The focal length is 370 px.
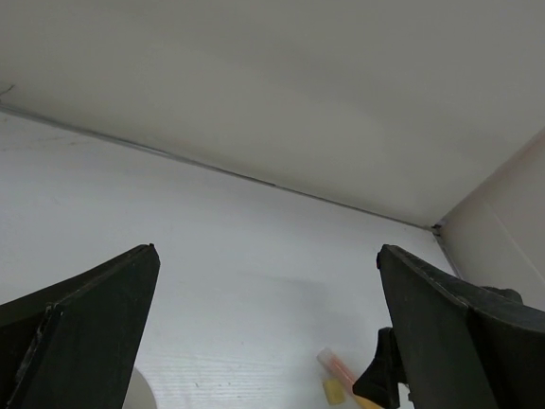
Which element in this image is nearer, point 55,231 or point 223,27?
point 55,231

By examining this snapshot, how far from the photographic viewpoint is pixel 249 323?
0.548 meters

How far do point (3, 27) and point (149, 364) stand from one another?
1.691 ft

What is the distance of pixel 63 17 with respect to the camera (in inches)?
21.36

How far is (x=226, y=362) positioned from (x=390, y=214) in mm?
633

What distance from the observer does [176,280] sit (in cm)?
54.0

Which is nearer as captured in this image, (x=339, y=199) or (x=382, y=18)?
(x=382, y=18)

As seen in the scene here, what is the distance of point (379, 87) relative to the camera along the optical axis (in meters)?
0.688

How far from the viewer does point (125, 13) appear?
548 mm

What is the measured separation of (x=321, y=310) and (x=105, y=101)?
1.690 feet

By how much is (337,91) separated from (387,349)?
17.83 inches

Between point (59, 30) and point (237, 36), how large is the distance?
0.858ft

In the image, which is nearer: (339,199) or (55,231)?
(55,231)

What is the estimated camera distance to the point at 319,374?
1.782 ft

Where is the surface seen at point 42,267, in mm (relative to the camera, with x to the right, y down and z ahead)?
(-287, 79, 464)

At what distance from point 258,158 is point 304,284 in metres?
0.279

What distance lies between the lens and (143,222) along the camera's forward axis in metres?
0.583

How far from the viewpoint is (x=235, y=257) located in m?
0.621

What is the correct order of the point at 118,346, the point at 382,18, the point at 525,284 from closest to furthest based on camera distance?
the point at 118,346 < the point at 382,18 < the point at 525,284

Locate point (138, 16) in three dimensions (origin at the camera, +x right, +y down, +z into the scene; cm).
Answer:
(-19.8, -27.7, 55.3)

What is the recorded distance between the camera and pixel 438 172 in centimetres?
87.7

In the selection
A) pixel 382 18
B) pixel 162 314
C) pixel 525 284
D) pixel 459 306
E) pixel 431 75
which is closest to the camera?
pixel 459 306

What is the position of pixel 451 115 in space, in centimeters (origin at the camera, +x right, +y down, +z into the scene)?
(37.1, -18.5, 75.5)
